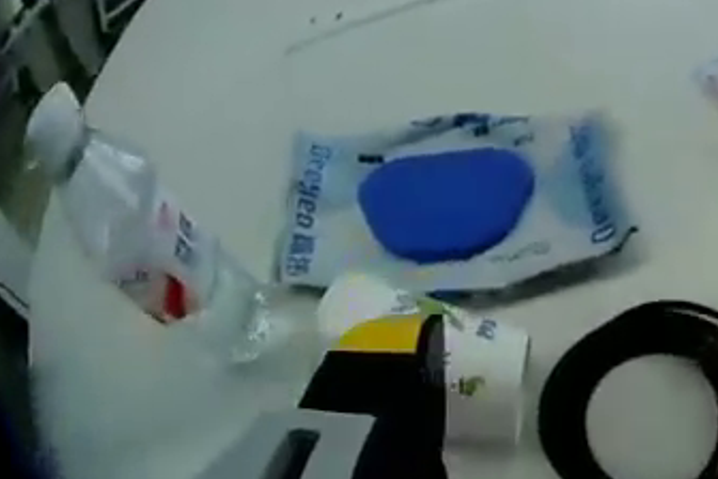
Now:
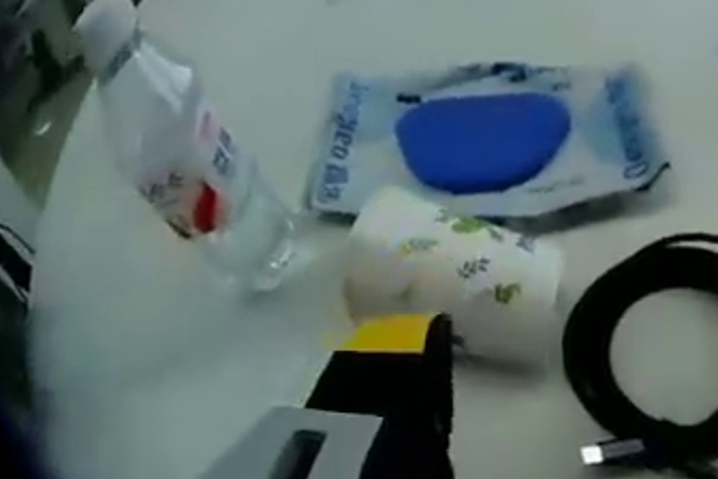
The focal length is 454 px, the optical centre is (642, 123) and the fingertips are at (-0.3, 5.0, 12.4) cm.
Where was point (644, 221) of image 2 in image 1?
[615, 285]
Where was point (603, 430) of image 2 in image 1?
out of view
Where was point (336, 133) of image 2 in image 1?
[299, 201]
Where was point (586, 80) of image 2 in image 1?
[550, 131]
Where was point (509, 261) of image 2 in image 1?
[471, 352]
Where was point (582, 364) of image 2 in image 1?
[557, 438]
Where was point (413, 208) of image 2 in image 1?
[369, 299]
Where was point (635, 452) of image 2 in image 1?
out of view
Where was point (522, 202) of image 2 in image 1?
[486, 272]
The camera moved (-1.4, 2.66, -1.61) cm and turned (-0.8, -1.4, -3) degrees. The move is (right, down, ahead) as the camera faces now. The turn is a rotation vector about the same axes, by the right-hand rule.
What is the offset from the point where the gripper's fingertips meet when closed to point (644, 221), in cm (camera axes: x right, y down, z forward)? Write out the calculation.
Match in image 1: (615, 285)
Lens distortion: too large to triangulate
Estimated depth: about 24.5 cm
Right of the camera = (x - centre x) * depth / focal length = (644 - 642) * 24.5 / 454 = 0.1 cm
Down from the camera = (y - centre y) * depth / focal length = (221 - 123) * 24.5 / 454 = 5.3 cm
Offset = (right, down, depth) - fingertips = (0.1, 5.3, 24.5) - (-0.3, 5.0, 12.4) = (0.4, 0.3, 12.1) cm
Is that point where the fingertips would close? no
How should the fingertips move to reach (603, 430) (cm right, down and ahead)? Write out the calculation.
Match in image 1: out of view, so can't triangulate
Estimated depth: about 16.5 cm
Right of the camera: about -1.7 cm
Down from the camera: about 13.4 cm
Offset = (right, down, depth) - fingertips = (-1.7, 13.4, 16.5) - (-0.3, 5.0, 12.4) = (-1.4, 8.4, 4.1) cm
Is that point where the fingertips would close? no
